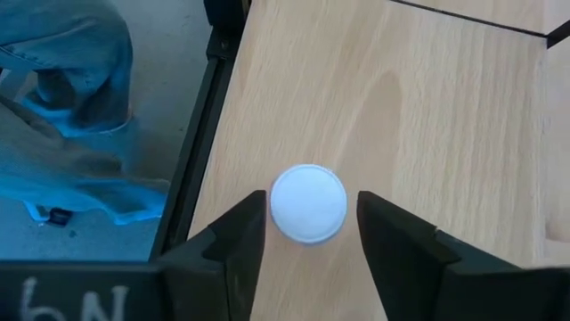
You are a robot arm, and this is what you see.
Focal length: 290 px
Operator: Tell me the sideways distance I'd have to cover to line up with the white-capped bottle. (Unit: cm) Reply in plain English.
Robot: Measured left/right from the fingertips, the white-capped bottle sits 0.3 centimeters to the left.
